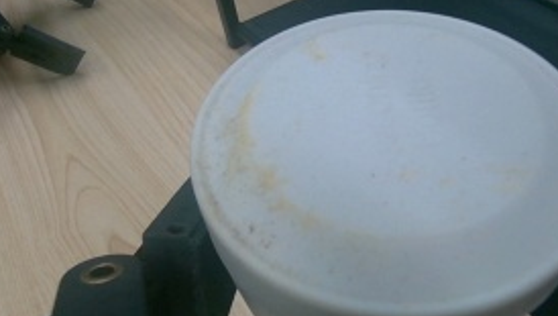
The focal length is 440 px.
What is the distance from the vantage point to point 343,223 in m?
0.058

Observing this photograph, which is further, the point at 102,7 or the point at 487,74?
the point at 102,7

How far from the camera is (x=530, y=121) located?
0.064 m

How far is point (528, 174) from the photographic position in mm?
59

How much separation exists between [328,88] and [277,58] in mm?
12

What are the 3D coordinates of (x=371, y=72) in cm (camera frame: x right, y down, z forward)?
(1.6, -1.5, 7.5)

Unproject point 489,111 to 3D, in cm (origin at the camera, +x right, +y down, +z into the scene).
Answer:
(3.3, -0.7, 6.7)

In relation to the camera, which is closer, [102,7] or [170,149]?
[170,149]

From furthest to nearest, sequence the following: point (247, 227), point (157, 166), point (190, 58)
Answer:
point (190, 58) → point (157, 166) → point (247, 227)

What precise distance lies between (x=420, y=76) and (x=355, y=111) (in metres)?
0.014

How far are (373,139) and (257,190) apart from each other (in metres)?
0.019

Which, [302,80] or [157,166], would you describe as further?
[157,166]

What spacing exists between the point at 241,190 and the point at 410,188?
0.023 m

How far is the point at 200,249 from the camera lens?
75 mm

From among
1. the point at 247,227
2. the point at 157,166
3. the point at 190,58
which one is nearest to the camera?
the point at 247,227

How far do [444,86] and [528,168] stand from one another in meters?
0.019

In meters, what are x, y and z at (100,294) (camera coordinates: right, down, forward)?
(-0.025, 0.019, 0.065)

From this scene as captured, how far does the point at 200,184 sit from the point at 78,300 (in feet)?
0.075

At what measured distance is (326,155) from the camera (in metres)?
0.065

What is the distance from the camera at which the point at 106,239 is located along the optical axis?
0.219m

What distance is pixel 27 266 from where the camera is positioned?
0.707 ft

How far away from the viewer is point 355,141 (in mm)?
66

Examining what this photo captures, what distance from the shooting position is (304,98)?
72mm
